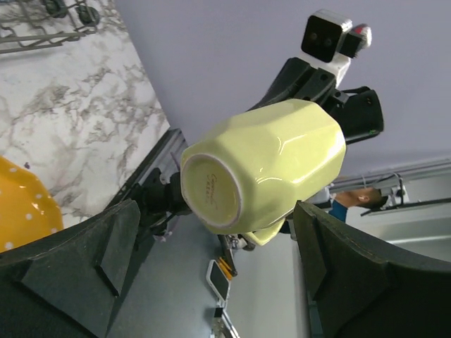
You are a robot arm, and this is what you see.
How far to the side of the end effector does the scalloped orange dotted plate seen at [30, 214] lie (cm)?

23.3 centimetres to the left

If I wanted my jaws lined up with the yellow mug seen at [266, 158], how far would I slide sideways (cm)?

2.8 centimetres to the right

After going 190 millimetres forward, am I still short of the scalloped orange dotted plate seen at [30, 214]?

No

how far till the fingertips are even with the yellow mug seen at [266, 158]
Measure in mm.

Approx. 22 millimetres

